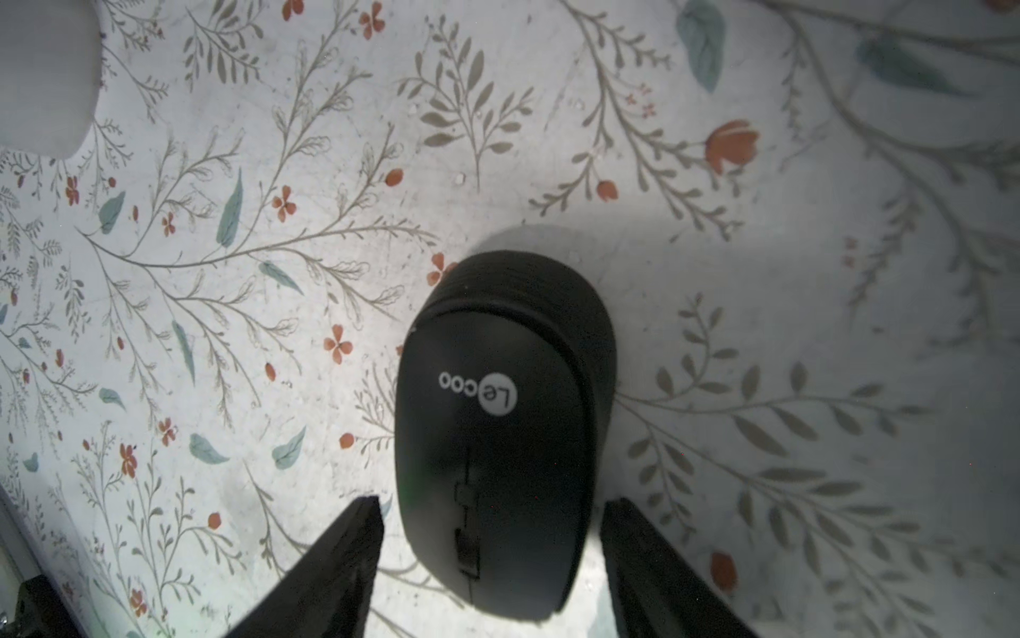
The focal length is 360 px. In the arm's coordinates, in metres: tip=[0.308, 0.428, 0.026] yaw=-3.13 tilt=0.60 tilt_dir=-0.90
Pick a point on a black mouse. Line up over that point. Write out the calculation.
Black mouse: at (496, 431)
Where the gripper would land: (496, 516)
Offset right in the picture: about 0.005 m
Offset up in the picture: about 0.026 m
Picture right, in the arm's axes = (cos(yaw), sin(yaw)) = (cos(-3.13), sin(-3.13)) = (-1.000, -0.012)
Picture up, in the arm's axes = (-sin(yaw), cos(yaw)) = (0.012, -1.000)
Move = offset right * picture right + offset up * picture up = 0.005 * (-1.000, -0.012) + 0.026 * (0.012, -1.000) = (-0.005, -0.026) m
New position = tip + move = (0.308, 0.428) + (-0.005, -0.026) = (0.303, 0.402) m
Length of the move = sqrt((-0.005)^2 + (-0.026)^2) = 0.026 m
Lined up to begin with (within 0.02 m)? 0.026 >= 0.02, so no
